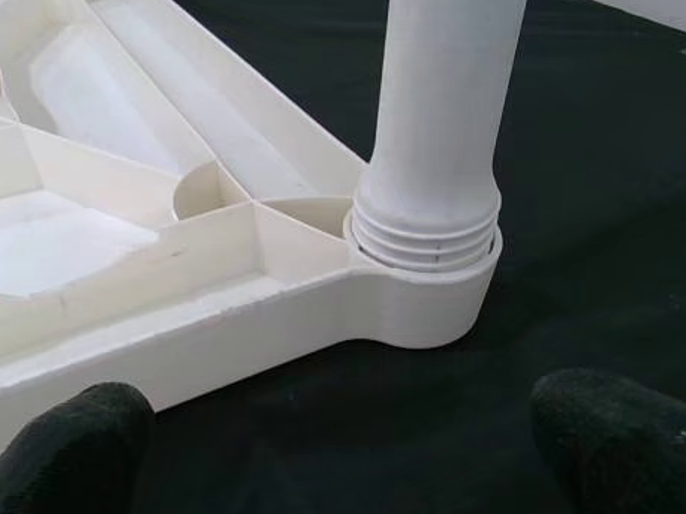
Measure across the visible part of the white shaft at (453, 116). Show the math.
Real span ≈ 3.4 cm
Edge pixels: (380, 106), (498, 123)
Span in the image = √((498 − 380)² + (123 − 106)²) = 119 px
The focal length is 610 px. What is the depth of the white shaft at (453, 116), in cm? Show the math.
Depth = focal length × real span ÷ span in the image = 610 × 3.4 ÷ 119 = 17.4 cm
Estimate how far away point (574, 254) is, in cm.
25.7
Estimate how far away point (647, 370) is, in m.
0.21
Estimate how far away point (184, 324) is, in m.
0.18
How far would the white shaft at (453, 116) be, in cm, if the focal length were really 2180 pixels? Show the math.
Depth = focal length × real span ÷ span in the image = 2180 × 3.4 ÷ 119 = 62.3 cm
